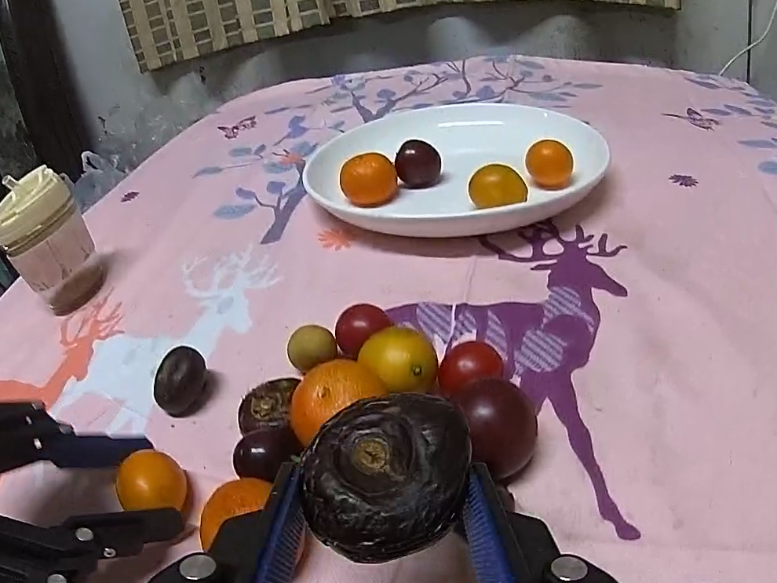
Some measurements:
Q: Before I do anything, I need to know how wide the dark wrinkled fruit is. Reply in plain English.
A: To fit around the dark wrinkled fruit, the fingers should spread 0.040 m.
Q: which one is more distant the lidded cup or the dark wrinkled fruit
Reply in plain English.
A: As for the lidded cup and the dark wrinkled fruit, the farther away is the lidded cup.
